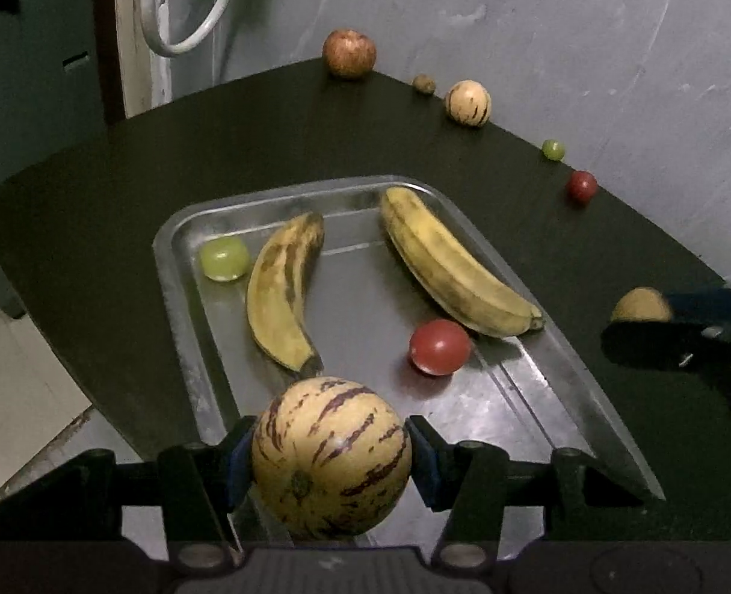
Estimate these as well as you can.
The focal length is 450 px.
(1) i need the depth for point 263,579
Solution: 50 mm.
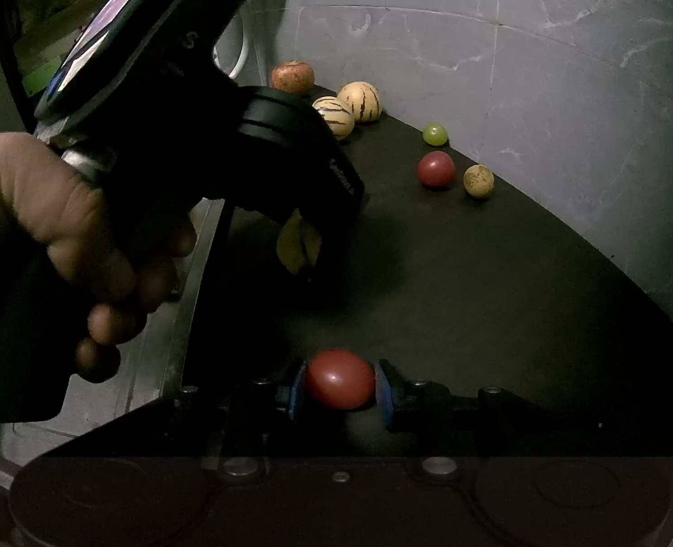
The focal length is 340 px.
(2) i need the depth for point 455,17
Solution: 229 mm.
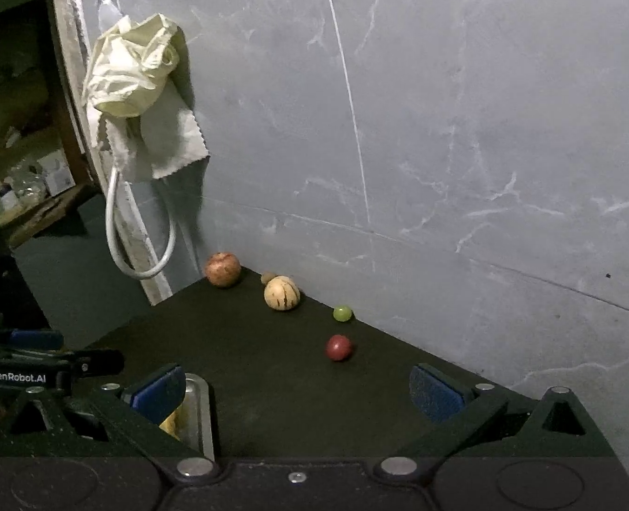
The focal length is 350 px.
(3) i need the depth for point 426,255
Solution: 355 mm.
